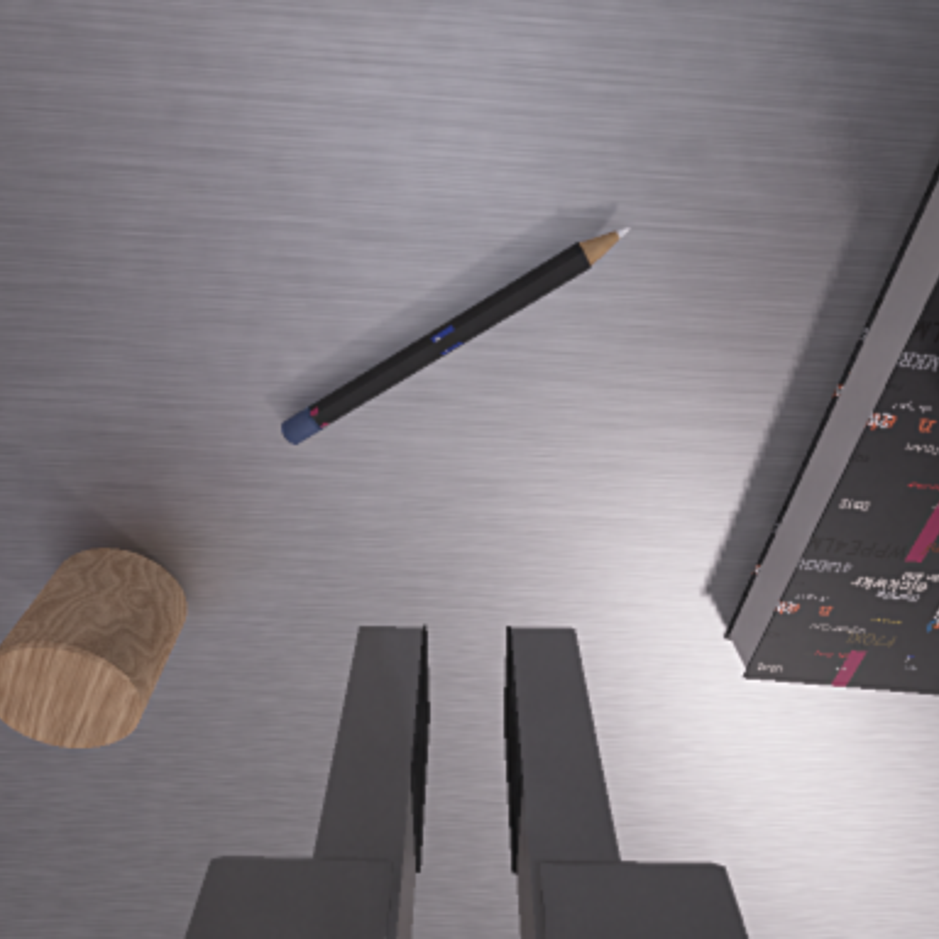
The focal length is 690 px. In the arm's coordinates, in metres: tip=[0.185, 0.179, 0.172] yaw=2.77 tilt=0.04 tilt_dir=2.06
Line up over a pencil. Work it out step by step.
Pencil: at (451, 336)
Where the gripper would land: (455, 379)
Error right in the image: about -0.002 m
Error up in the image: about 0.018 m
Image right, in the arm's axes = (cos(yaw), sin(yaw)) = (cos(2.77), sin(2.77)) = (-0.932, 0.363)
Image up, in the arm's axes = (-sin(yaw), cos(yaw)) = (-0.363, -0.932)
Move = error right * image right + error up * image up = -0.002 * (-0.932, 0.363) + 0.018 * (-0.363, -0.932) = (-0.005, -0.018) m
Target = tip + move = (0.185, 0.179) + (-0.005, -0.018) = (0.180, 0.161) m
Length of the move = sqrt((-0.005)^2 + (-0.018)^2) = 0.019 m
Lined up to begin with (within 0.02 m)? 0.019 < 0.02, so yes
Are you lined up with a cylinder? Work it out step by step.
Cylinder: at (86, 651)
Where the gripper would land: (455, 379)
Error right in the image: about -0.117 m
Error up in the image: about -0.069 m
Image right, in the arm's axes = (cos(yaw), sin(yaw)) = (cos(2.77), sin(2.77)) = (-0.932, 0.363)
Image up, in the arm's axes = (-sin(yaw), cos(yaw)) = (-0.363, -0.932)
Move = error right * image right + error up * image up = -0.117 * (-0.932, 0.363) + (-0.069) * (-0.363, -0.932) = (0.134, 0.022) m
Target = tip + move = (0.185, 0.179) + (0.134, 0.022) = (0.319, 0.201) m
Length of the move = sqrt(0.134^2 + 0.022^2) = 0.136 m
Lined up (within 0.02 m)? 0.136 >= 0.02, so no
